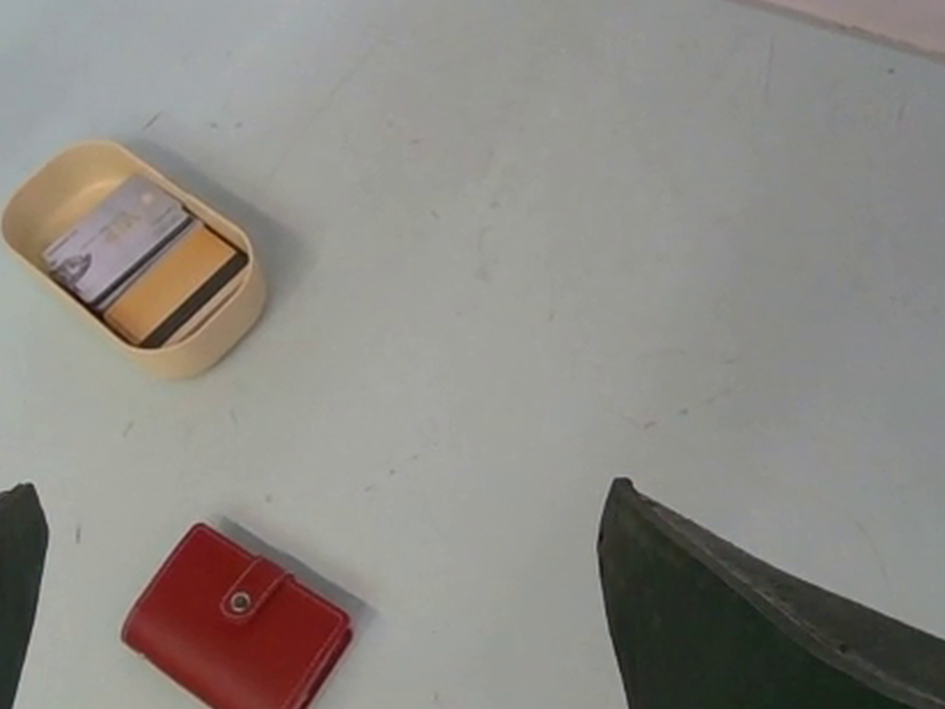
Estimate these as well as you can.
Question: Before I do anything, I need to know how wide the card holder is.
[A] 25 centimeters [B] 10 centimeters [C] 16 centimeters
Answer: B

